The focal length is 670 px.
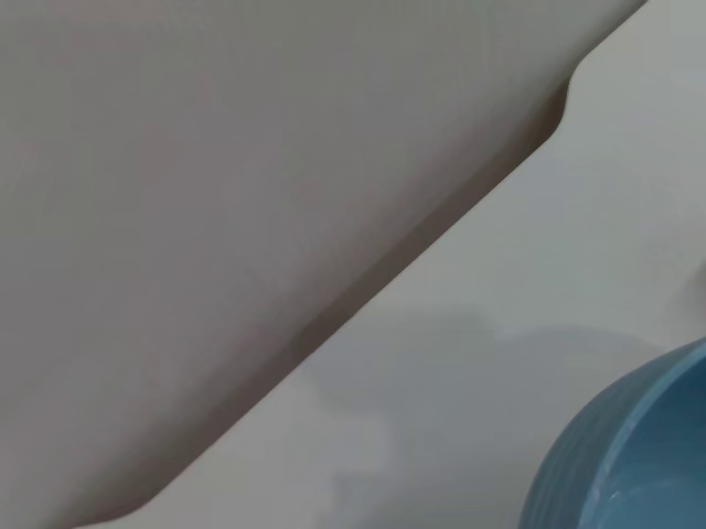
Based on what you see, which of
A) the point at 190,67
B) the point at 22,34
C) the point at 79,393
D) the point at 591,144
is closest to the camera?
the point at 22,34

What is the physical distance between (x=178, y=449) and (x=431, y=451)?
0.488 feet

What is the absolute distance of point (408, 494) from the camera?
319 mm

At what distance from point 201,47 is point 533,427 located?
225 millimetres

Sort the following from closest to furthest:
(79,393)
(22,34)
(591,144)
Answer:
(22,34), (79,393), (591,144)

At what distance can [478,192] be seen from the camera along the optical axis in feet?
1.46

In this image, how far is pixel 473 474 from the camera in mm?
317

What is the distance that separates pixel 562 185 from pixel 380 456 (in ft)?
0.59

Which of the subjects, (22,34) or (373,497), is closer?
(22,34)

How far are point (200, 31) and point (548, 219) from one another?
224 millimetres

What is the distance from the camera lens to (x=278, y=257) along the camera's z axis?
33.8 centimetres

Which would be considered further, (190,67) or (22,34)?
(190,67)

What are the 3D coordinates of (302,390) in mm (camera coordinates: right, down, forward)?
(-22, 65, 353)

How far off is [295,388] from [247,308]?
0.05 m

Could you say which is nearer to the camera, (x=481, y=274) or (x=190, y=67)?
(x=190, y=67)

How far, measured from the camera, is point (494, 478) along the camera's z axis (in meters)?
0.32

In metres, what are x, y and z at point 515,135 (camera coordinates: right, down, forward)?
(0.109, -0.085, 0.431)

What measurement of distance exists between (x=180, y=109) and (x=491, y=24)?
0.583 feet

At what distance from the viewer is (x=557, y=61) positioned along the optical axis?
0.41 meters

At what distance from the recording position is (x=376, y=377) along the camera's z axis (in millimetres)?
349

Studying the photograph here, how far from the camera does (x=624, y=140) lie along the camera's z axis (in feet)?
1.26

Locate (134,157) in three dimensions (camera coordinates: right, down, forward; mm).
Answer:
(-74, -39, 236)

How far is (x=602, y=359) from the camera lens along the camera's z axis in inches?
13.01
